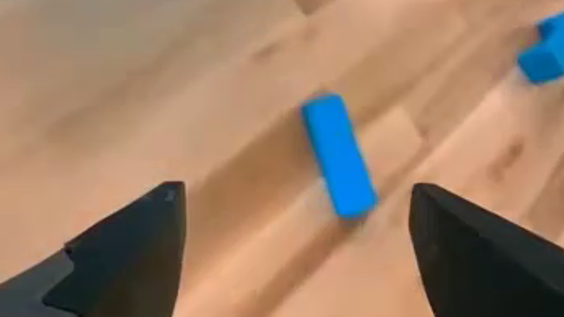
the blue block at (x=331, y=131) sideways distance from gripper (cm; count left as positive) ... -3
fingertip approach distance the blue block at (x=331, y=131) (cm) ... 22
